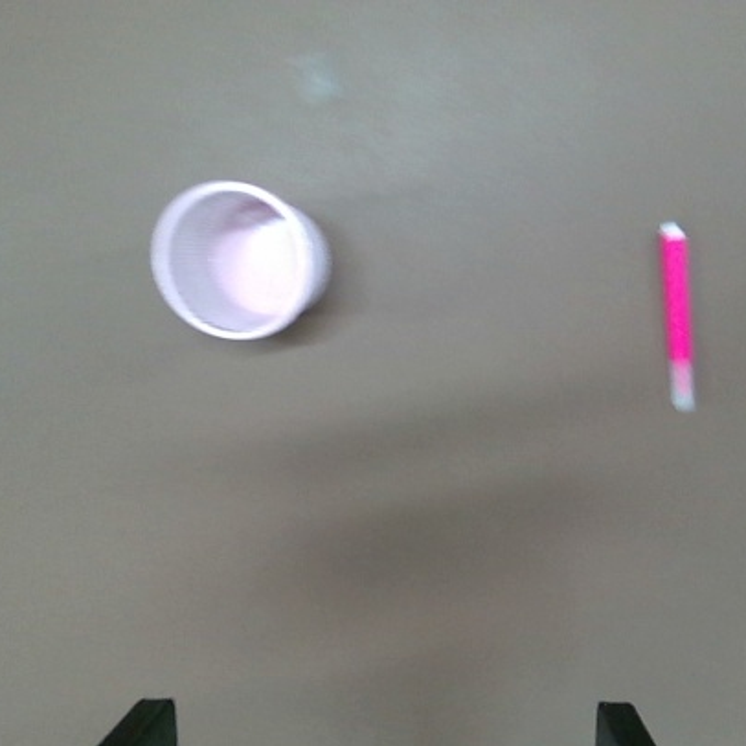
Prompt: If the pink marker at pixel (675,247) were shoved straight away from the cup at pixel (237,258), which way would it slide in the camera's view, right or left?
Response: Right

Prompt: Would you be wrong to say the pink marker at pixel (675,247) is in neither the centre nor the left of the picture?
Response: No

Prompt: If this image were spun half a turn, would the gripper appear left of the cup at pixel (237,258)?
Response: Yes

